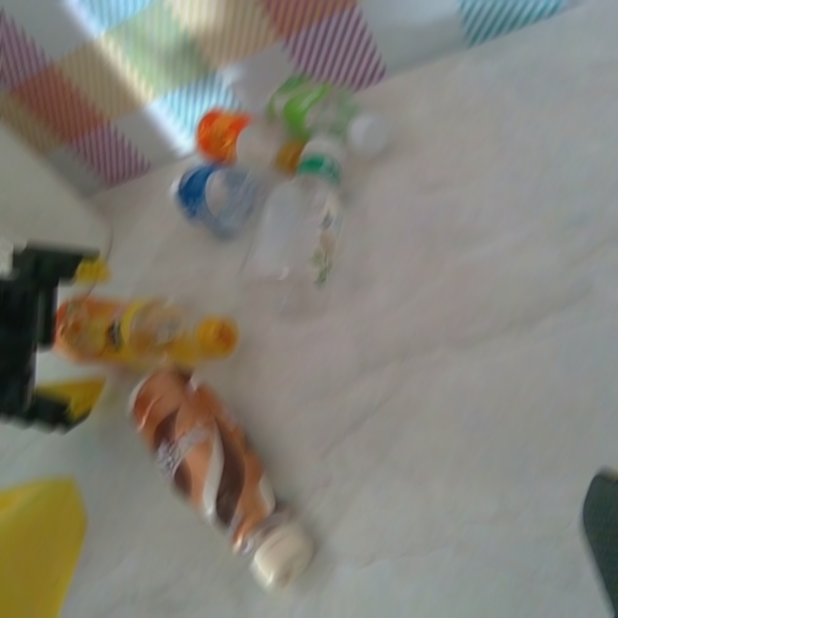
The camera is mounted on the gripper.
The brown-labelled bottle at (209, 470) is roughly 4.9cm across.
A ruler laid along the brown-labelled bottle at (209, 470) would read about 16.3cm.
